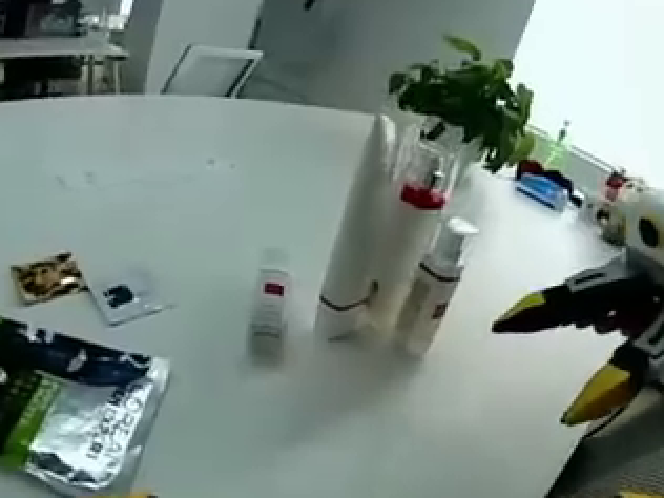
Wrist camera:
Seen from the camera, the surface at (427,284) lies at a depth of 335 mm.
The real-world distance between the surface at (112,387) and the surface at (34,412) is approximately 57 mm.
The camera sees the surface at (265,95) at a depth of 3749 mm.
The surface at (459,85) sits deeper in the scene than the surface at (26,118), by 274 mm.
